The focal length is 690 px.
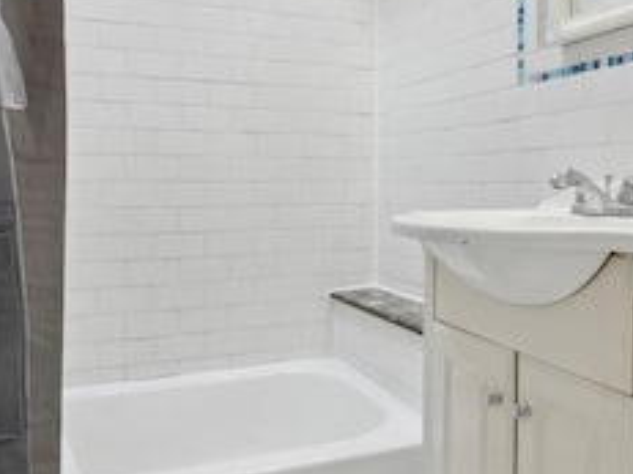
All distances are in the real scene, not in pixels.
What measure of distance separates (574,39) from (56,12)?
1.05 metres

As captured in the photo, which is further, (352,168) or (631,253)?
(352,168)

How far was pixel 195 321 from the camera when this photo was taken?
2310 mm

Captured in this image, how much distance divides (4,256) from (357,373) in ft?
4.44

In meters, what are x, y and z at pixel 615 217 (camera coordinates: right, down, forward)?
(0.51, -0.03, 1.12)

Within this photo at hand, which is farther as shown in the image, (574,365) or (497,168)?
(497,168)

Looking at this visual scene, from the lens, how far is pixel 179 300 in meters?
2.29

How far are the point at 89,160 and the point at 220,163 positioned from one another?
1.32 ft

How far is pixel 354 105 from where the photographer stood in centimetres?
247

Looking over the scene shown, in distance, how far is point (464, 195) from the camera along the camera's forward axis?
1960mm

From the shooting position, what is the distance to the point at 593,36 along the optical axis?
142 cm

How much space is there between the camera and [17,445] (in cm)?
117

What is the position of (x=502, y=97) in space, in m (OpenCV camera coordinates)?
(0.50, -0.37, 1.77)

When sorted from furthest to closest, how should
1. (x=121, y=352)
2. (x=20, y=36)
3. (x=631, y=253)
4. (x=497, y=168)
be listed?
1. (x=121, y=352)
2. (x=497, y=168)
3. (x=20, y=36)
4. (x=631, y=253)

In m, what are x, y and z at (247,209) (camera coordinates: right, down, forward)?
(-0.22, -0.10, 2.36)

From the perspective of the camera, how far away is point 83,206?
219cm

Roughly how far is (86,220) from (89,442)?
65 cm

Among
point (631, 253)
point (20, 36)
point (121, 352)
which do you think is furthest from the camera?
point (121, 352)

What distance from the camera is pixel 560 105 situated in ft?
5.05

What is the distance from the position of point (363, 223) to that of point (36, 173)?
142 centimetres

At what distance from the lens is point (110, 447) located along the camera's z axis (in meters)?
2.13

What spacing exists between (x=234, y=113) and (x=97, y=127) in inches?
16.9

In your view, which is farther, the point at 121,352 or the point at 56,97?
the point at 121,352
